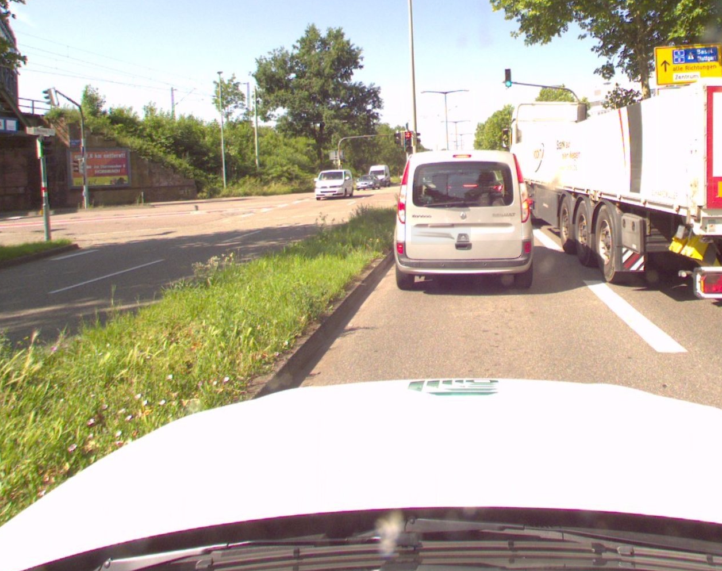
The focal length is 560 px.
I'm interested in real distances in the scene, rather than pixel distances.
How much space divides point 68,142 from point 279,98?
31.2 meters

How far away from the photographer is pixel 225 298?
5.89 metres

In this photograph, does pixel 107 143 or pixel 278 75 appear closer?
pixel 107 143

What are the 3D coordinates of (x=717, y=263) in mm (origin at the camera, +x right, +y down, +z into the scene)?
(3280, -156, 4764)

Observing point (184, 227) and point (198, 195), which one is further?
point (198, 195)

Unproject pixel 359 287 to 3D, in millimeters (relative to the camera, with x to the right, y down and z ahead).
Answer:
(25, 13, 7039)

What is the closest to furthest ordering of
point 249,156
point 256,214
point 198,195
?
1. point 256,214
2. point 198,195
3. point 249,156

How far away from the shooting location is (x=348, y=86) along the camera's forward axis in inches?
2828

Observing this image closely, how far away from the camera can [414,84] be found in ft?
79.2

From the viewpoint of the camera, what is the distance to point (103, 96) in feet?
149

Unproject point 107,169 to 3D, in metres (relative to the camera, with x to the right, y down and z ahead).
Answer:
(-18.10, -8.51, 43.04)

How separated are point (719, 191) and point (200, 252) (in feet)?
36.3

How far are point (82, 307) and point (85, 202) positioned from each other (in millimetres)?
31318

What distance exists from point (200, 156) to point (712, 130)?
158 feet

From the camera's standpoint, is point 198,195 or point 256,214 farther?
point 198,195

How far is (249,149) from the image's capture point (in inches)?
2374

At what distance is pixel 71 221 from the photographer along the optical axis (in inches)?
1141

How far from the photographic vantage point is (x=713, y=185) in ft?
13.1

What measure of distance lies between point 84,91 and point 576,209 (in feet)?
149

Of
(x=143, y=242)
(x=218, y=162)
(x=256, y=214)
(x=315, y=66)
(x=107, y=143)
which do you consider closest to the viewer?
(x=143, y=242)

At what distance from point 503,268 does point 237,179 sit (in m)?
45.2

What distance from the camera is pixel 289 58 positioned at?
230ft

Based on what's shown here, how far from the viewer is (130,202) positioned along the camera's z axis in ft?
145
